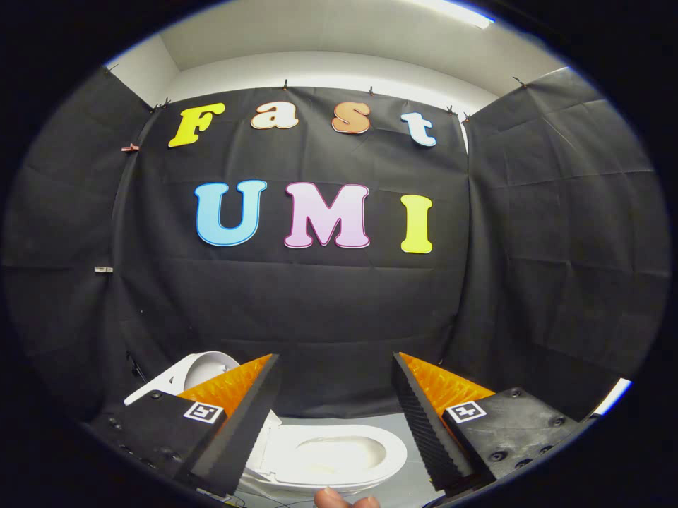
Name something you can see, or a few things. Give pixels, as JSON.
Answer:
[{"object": "white lid", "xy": [193, 374]}, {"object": "white toilet", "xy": [334, 458]}, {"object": "grey floor", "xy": [405, 487]}]

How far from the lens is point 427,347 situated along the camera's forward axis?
3.283ft

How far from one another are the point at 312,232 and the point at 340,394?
877 mm

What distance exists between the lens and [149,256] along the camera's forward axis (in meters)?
0.799

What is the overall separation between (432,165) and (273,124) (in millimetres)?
826

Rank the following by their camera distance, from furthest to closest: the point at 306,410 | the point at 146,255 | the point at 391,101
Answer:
the point at 391,101, the point at 306,410, the point at 146,255

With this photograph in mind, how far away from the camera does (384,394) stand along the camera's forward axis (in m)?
0.959

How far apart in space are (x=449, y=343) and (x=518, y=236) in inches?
28.34

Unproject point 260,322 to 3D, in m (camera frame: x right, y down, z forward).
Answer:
(-0.323, 0.320, 0.869)

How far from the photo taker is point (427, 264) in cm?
99.7

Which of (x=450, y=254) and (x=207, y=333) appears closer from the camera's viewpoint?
(x=207, y=333)

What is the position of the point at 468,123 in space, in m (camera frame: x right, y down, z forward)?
(0.795, -0.944, 1.038)

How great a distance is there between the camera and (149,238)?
800 mm

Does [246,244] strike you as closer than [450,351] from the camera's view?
Yes

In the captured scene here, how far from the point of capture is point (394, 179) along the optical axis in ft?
3.282

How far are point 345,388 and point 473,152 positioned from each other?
5.195 ft

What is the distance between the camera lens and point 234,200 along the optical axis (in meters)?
0.881

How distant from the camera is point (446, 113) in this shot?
3.548ft
